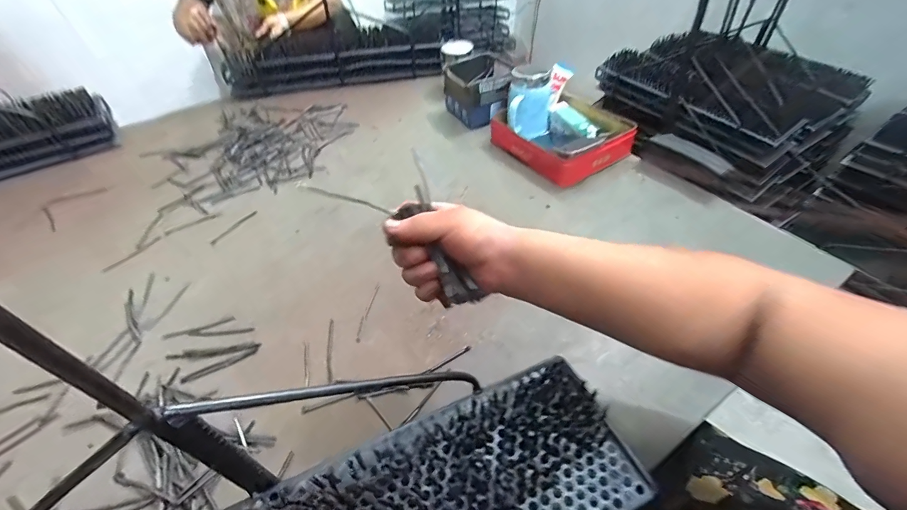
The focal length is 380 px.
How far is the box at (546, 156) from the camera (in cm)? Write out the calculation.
Opposite edges: (497, 113), (616, 162)
Physical span ~ 27.3 cm
Span in the image = sqrt((616 - 497)**2 + (162 - 113)**2) = 129 px
Depth = focal length * physical span / span in the image = 380 * 27.3 / 129 = 80.4 cm
